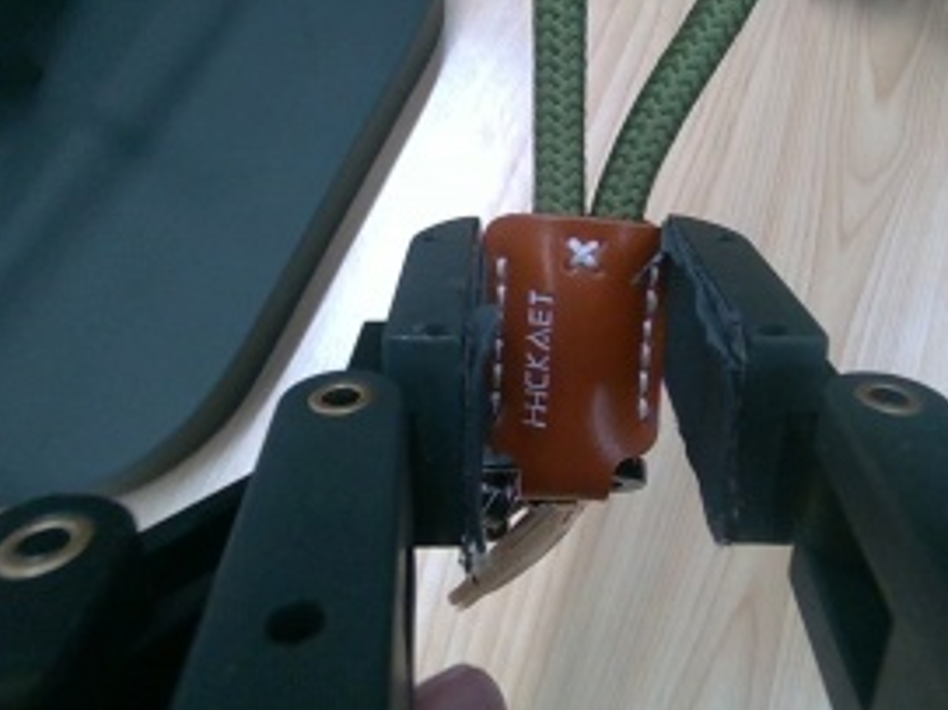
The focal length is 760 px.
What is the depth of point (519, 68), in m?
0.314
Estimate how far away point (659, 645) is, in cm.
24.9
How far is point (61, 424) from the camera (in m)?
0.260
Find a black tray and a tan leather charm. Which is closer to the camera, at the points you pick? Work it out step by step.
Black tray: at (78, 208), depth ~ 28.5 cm
Tan leather charm: at (571, 267), depth ~ 9.8 cm
Depths: 9.8 < 28.5
Answer: tan leather charm
